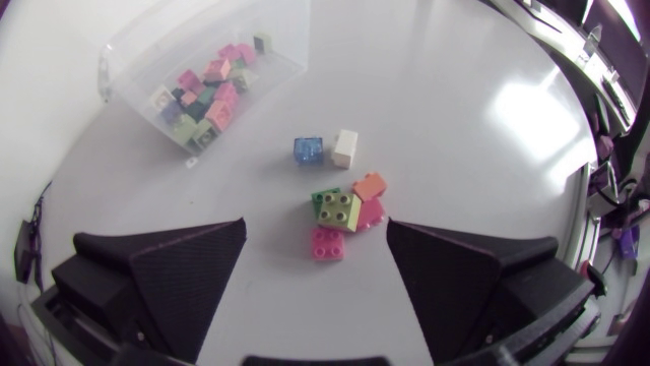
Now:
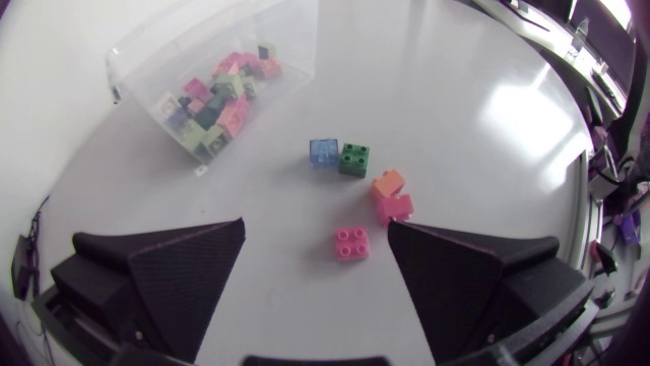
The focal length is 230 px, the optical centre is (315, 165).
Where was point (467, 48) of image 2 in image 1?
[474, 45]
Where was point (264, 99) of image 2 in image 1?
[256, 91]
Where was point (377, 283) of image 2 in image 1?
[351, 285]
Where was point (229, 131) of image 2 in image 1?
[217, 125]
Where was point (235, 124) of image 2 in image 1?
[223, 118]
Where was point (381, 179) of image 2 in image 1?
[362, 182]
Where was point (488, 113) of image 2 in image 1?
[490, 114]
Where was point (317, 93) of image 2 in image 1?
[310, 86]
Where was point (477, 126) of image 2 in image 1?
[475, 130]
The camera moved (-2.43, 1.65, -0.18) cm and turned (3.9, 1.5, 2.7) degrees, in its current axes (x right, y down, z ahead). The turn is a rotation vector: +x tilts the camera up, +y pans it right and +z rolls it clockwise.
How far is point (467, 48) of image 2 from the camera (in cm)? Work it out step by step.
In image 1: (474, 45)
Lens distortion: too large to triangulate
Depth by eye ≈ 40.9 cm
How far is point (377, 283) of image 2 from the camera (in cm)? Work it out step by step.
In image 1: (351, 285)
Lens distortion: too large to triangulate
Depth by eye ≈ 20.6 cm
